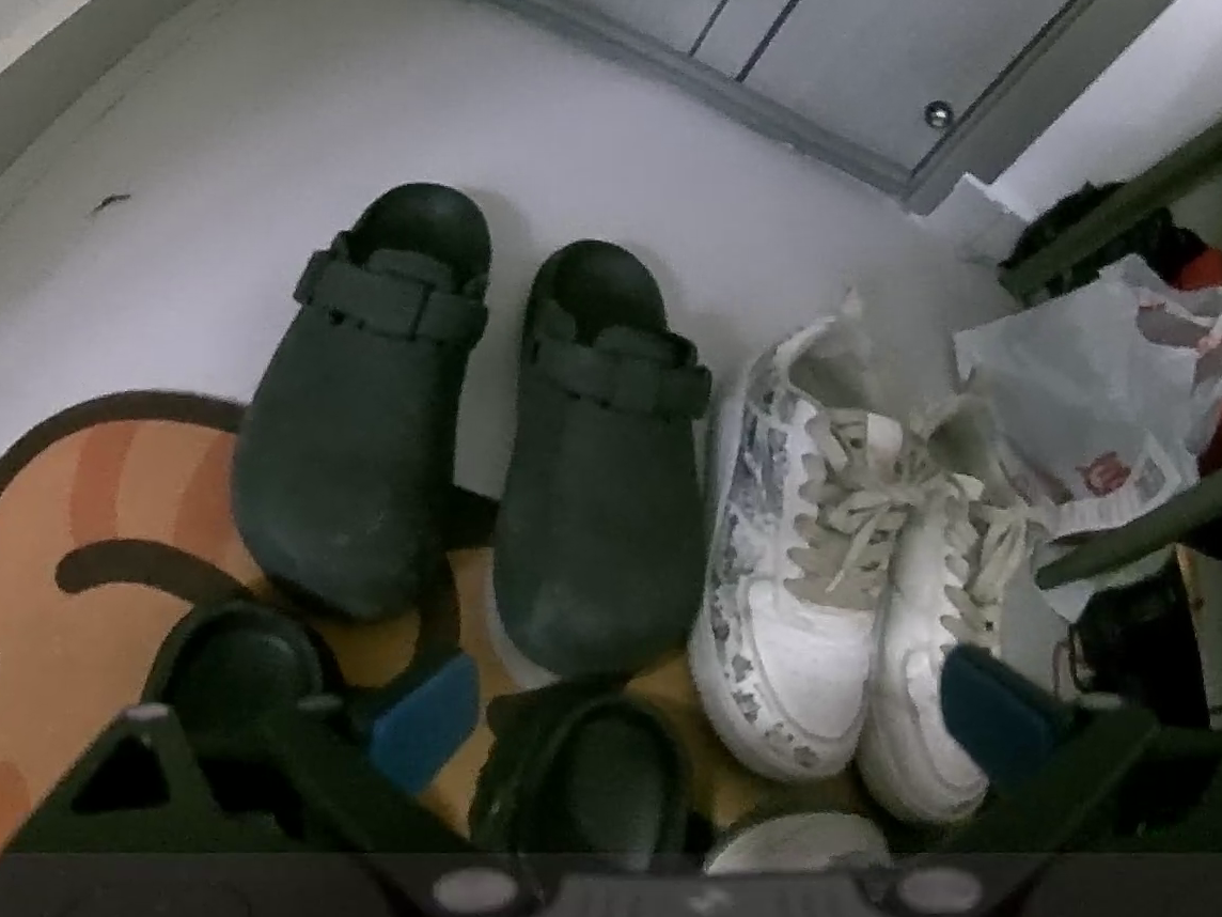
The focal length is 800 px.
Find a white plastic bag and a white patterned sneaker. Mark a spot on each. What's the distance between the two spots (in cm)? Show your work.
White plastic bag: pixel (1102, 388), depth ≈ 58.6 cm
White patterned sneaker: pixel (818, 480), depth ≈ 44.1 cm
Difference in the image plane ≈ 26.8 cm
Depth difference = 58.6 − 44.1 = 14.5 cm
Distance = √(difference in the image plane² + depth difference²) = √(26.8² + 14.5²) = 30.5 cm
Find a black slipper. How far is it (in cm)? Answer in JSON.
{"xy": [343, 455], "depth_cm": 34.8}
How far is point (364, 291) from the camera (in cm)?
36.4
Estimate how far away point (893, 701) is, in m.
0.451
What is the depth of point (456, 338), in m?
0.386
